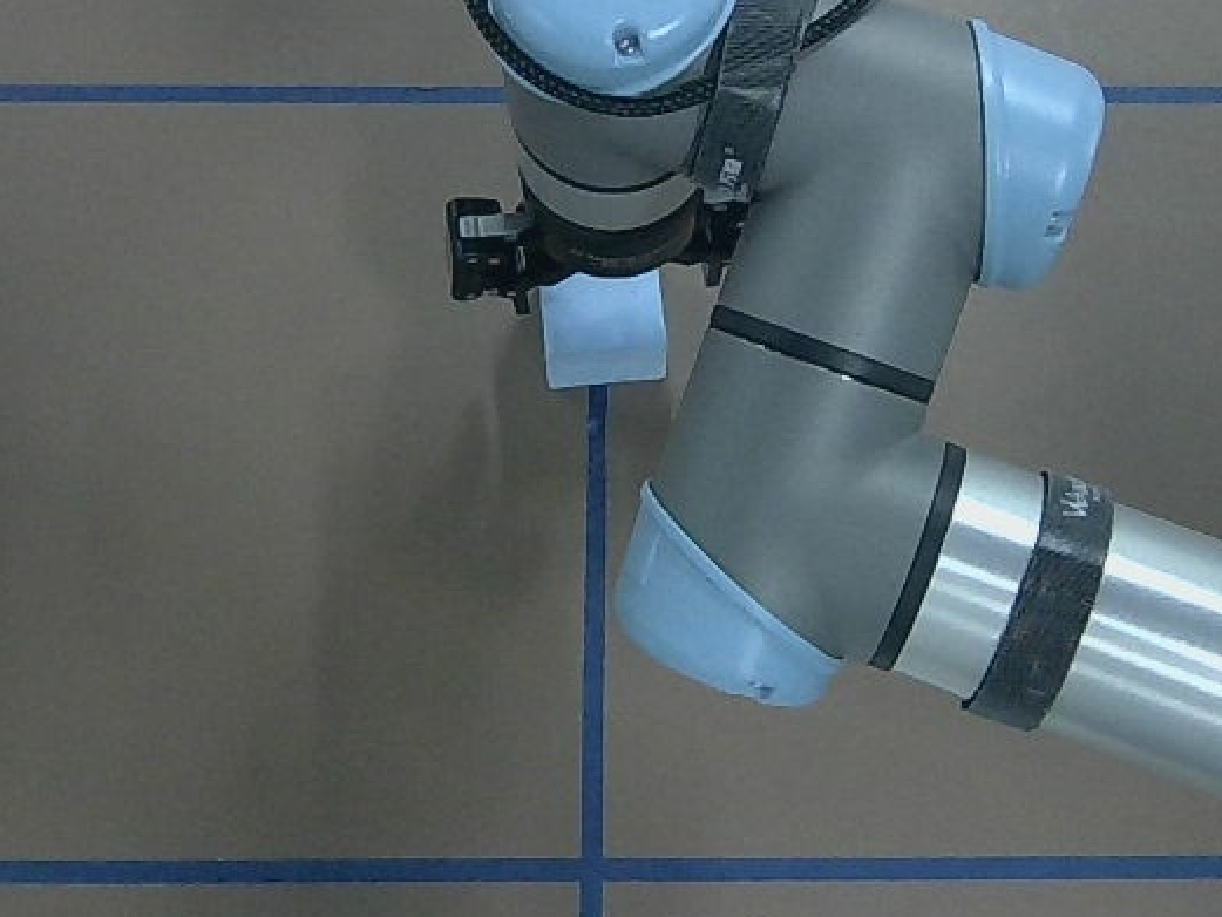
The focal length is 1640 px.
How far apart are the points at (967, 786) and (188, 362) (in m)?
0.441
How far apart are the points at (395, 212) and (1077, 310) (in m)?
0.363
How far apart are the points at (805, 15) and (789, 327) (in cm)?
9.4
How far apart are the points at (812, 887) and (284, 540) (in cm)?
30.3
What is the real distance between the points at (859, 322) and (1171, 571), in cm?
11.8
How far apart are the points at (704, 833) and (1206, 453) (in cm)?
31.5
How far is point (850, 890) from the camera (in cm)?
75.8
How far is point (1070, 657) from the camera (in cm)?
48.2
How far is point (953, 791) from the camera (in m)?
0.770
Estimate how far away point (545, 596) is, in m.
0.801
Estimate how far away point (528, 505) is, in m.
0.819
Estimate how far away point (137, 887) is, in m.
0.753
